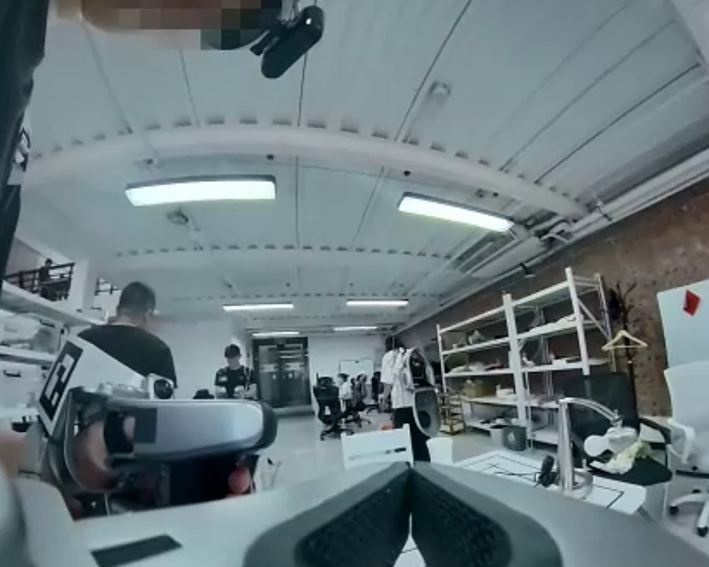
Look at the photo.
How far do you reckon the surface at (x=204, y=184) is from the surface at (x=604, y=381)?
305.2 cm
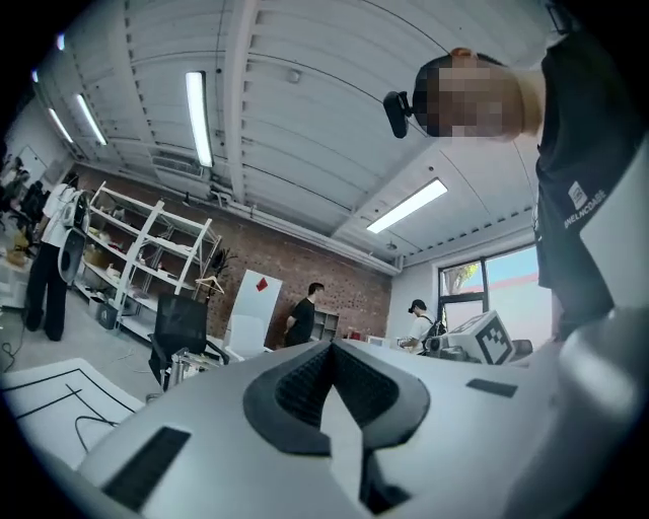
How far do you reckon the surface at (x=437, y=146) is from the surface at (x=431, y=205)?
99.0 cm
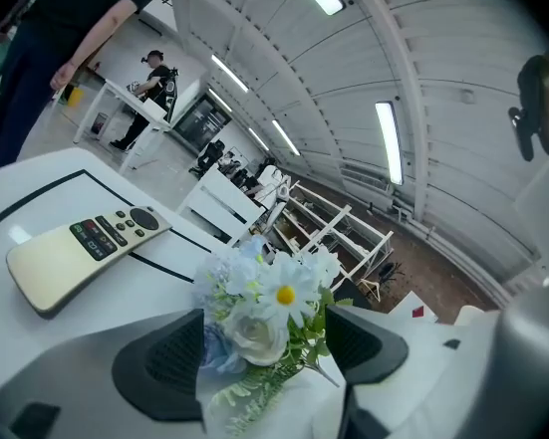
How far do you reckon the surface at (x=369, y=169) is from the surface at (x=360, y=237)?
139.3 cm
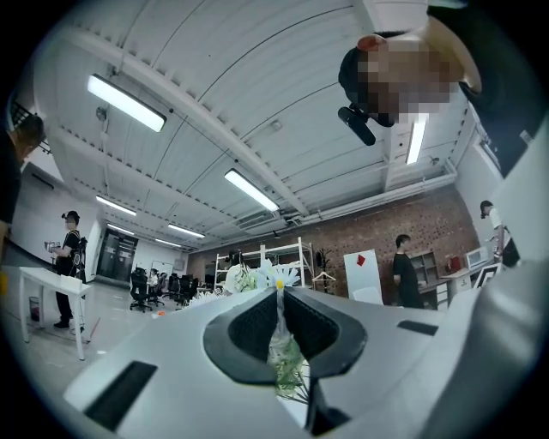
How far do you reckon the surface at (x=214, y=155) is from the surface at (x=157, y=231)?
414.2 cm
